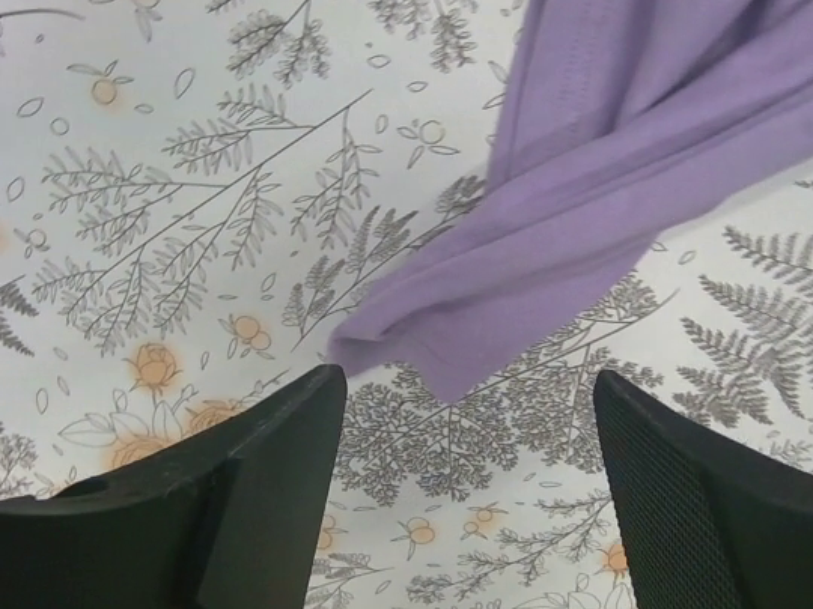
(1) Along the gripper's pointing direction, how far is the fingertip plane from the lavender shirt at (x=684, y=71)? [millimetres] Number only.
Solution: 90
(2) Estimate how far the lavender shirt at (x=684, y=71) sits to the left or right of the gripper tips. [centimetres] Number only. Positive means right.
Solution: 6.7
